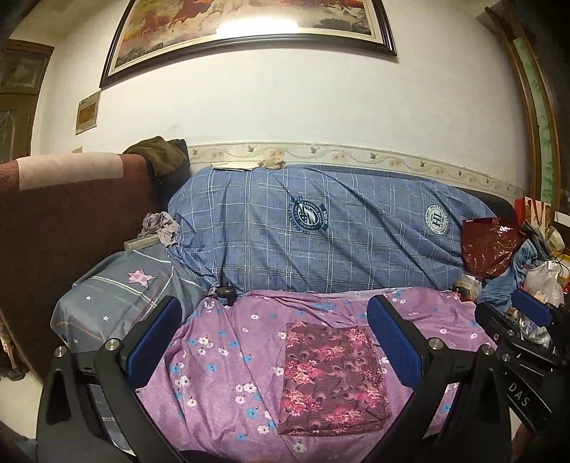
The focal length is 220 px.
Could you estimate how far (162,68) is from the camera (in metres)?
0.90

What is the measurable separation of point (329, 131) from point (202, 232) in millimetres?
733

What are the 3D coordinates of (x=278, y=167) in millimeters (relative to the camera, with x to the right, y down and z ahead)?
(22, -263, 860)

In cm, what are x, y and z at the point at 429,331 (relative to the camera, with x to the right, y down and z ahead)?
(45.5, 28.8, 47.0)

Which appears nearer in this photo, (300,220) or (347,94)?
(300,220)

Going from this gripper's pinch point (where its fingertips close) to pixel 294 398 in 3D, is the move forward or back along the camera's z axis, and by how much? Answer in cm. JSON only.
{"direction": "forward", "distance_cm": 18.7}

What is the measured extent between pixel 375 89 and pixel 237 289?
3.729 feet

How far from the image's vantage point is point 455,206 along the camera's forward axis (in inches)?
27.47

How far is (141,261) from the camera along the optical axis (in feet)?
2.13

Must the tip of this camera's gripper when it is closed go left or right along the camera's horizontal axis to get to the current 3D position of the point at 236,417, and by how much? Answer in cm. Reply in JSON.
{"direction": "left", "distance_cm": 6.9}

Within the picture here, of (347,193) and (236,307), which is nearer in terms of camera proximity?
(236,307)

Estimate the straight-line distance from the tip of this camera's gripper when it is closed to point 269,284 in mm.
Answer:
625

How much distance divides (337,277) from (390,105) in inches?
35.49

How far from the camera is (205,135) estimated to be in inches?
39.13

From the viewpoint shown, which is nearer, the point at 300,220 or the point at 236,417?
the point at 236,417

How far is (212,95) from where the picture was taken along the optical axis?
93.6cm

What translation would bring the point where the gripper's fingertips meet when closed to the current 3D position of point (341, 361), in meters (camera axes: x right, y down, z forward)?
(0.142, 0.233, 0.255)

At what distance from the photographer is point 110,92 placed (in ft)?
3.10

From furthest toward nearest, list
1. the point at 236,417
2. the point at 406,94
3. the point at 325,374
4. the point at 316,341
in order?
the point at 406,94 → the point at 316,341 → the point at 325,374 → the point at 236,417

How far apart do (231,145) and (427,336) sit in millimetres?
1104

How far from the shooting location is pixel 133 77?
0.92 metres

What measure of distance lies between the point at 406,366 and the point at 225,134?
110.7 cm

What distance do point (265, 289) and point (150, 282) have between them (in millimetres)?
382

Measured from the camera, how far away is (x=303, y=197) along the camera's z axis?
76.6 cm

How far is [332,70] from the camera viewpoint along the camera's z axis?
0.85 meters

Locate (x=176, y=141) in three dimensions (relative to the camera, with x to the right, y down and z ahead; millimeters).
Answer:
(-489, -458, 960)

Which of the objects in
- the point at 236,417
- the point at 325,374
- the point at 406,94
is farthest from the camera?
the point at 406,94
